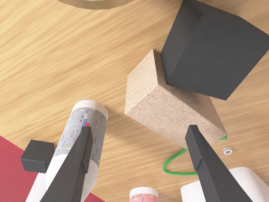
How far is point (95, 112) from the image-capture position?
23.0 cm

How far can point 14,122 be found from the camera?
0.28 metres

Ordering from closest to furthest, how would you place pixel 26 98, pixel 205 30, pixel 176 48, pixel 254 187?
pixel 205 30 < pixel 176 48 < pixel 26 98 < pixel 254 187

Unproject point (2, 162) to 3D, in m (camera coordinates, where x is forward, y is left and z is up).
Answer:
(1.680, 1.264, -0.587)

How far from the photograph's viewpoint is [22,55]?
201 millimetres

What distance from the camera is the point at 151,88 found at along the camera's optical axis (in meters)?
0.15

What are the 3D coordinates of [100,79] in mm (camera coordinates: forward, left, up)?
(221, 42, 27)

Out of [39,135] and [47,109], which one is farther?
[39,135]

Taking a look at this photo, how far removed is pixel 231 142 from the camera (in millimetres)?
299

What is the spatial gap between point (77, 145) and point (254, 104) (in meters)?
0.24

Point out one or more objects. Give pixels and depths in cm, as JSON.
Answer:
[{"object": "block", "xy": [210, 50], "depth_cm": 13.2}, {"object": "nut", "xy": [227, 150], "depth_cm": 30.2}, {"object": "box", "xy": [169, 105], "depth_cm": 15.6}, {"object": "bottle", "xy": [72, 130], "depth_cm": 20.2}]

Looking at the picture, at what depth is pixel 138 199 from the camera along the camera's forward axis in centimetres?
39.2

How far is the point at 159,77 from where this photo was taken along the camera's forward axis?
0.15m

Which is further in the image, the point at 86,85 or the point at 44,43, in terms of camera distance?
the point at 86,85

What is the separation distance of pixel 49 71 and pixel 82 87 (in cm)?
4.2

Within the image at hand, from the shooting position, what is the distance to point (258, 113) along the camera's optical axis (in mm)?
254

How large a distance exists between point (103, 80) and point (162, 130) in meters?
0.10

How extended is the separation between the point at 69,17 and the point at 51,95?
0.11 m
